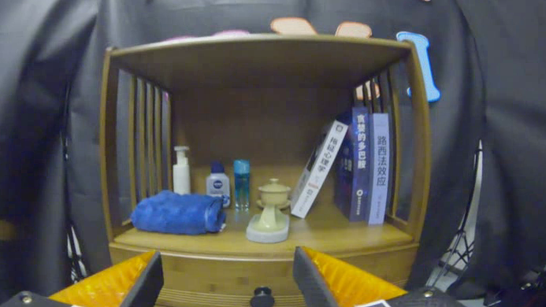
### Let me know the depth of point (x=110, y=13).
71.7 cm

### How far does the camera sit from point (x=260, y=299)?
31.9 cm

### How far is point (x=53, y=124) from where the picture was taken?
59.3 cm

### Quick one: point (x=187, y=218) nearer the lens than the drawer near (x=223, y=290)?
No

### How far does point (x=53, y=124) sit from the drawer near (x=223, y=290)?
75.1 cm

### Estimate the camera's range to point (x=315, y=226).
49.8 cm

